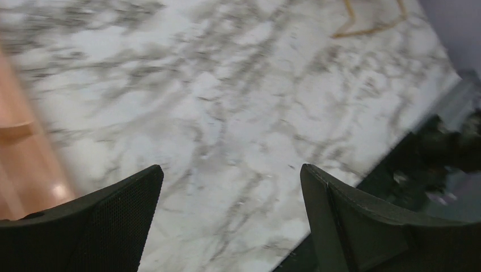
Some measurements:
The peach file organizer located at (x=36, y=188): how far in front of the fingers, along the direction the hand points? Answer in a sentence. The gripper's remaining advance to be level with the peach file organizer is 1.3 in.
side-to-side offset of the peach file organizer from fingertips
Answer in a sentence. Compared with the fingertips, the peach file organizer sits off to the side by 7.5 in left.
